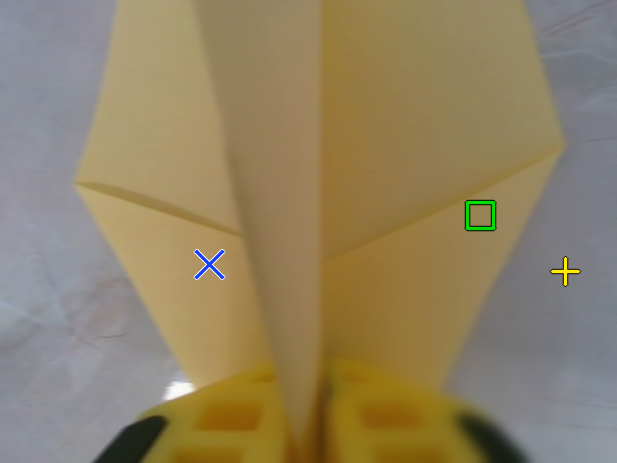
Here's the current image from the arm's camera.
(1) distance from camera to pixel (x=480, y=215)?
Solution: 8.3 cm
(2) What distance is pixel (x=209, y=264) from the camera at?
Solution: 9.5 cm
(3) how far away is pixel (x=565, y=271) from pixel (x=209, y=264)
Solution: 8.2 cm
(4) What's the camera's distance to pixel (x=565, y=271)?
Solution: 8.1 cm
